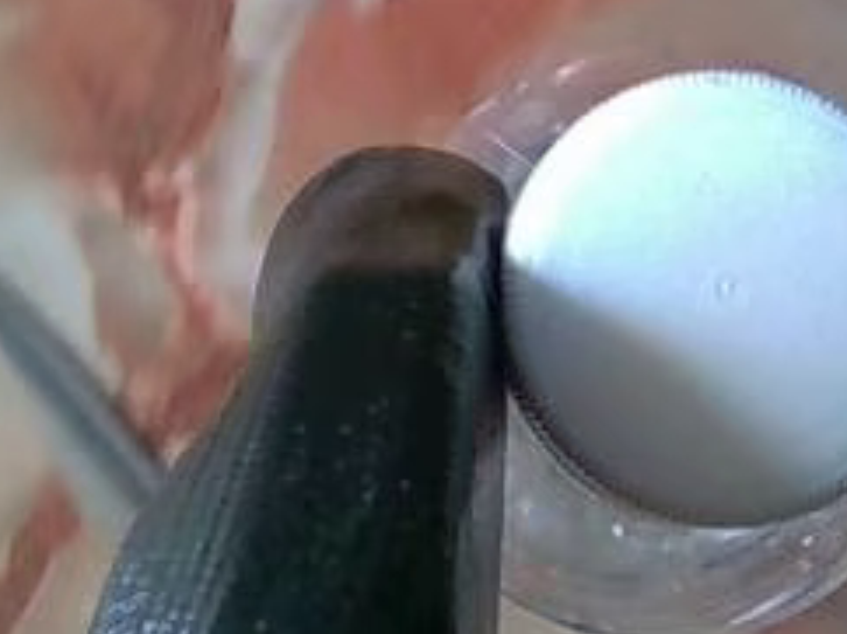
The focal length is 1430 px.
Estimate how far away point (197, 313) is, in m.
0.231
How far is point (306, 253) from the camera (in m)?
0.081
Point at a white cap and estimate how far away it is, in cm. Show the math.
Position in the image: (719, 239)
Edge pixels: (722, 71), (722, 523)
Size in pixels = 523 - 71 = 452 px
Real size ≈ 2.7 cm
Depth = focal length * real size / size in pixels = 1430 * 2.7 / 452 = 8.5 cm
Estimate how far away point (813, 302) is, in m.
0.083
